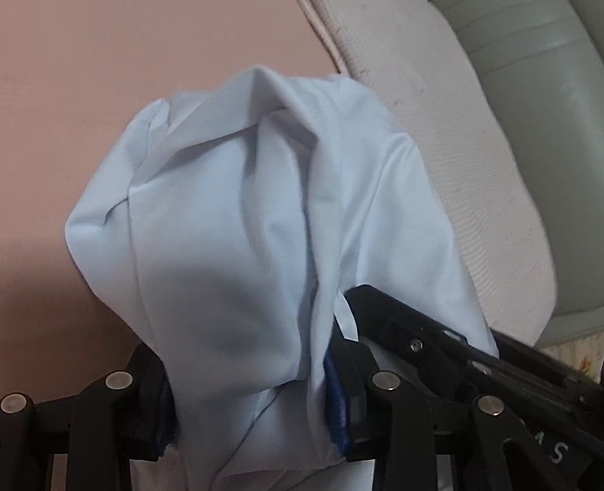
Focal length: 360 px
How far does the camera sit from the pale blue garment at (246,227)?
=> About 0.096m from the camera.
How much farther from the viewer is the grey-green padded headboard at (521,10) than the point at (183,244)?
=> Approximately 0.424m.
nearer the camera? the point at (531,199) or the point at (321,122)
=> That's the point at (321,122).
